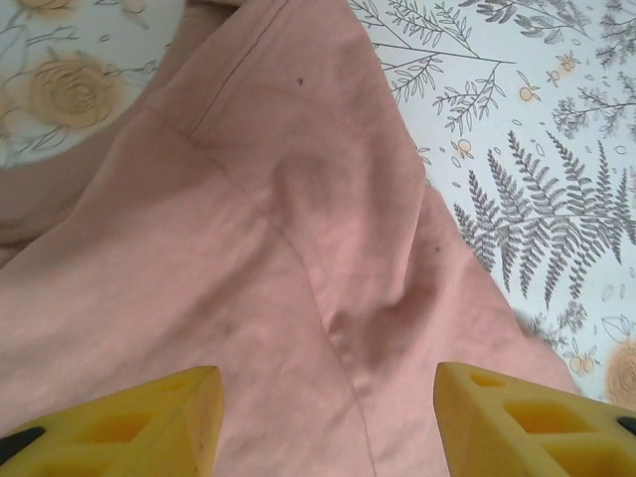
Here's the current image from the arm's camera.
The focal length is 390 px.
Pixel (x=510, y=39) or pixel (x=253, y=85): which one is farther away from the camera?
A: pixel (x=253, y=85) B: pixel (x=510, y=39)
B: pixel (x=510, y=39)
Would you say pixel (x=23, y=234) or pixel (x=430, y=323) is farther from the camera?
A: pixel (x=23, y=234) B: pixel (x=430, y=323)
B: pixel (x=430, y=323)
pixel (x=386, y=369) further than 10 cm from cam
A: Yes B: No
A: Yes
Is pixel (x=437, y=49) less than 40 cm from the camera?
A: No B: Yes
B: Yes
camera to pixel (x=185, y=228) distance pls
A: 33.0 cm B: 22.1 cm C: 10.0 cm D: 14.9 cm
D: 14.9 cm
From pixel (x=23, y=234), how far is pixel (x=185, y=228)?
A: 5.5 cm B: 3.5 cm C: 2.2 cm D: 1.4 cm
A: 5.5 cm
